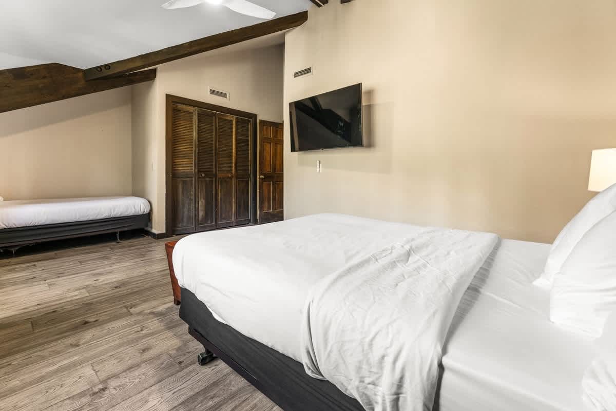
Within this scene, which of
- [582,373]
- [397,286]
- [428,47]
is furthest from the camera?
[428,47]

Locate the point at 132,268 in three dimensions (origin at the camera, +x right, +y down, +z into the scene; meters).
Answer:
(-1.92, 0.69, 2.99)

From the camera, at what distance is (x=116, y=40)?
10.2ft

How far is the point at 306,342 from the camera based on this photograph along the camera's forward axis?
2.76 ft

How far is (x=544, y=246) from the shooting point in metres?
1.60

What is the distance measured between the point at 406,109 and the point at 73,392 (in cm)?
342

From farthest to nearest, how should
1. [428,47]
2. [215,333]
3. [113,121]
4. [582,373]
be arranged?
[113,121], [428,47], [215,333], [582,373]

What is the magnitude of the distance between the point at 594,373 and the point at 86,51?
4.74m

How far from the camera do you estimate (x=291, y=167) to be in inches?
164

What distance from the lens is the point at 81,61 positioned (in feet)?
11.6

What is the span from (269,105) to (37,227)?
4287 millimetres

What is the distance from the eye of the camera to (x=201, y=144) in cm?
478

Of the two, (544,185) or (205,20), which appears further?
(205,20)

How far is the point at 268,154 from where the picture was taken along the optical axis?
5.87 metres

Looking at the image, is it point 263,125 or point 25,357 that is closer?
point 25,357

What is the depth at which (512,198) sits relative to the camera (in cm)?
245

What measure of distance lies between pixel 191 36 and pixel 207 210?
272 cm

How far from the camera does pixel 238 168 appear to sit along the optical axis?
5402 millimetres

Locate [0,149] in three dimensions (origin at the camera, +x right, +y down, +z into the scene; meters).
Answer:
(-4.31, -0.79, 3.82)

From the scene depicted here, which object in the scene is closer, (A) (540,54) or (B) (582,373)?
(B) (582,373)

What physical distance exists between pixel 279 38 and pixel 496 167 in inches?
148

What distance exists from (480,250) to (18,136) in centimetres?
580

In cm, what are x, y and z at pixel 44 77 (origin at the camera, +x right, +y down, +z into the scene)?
(-333, -163, 346)
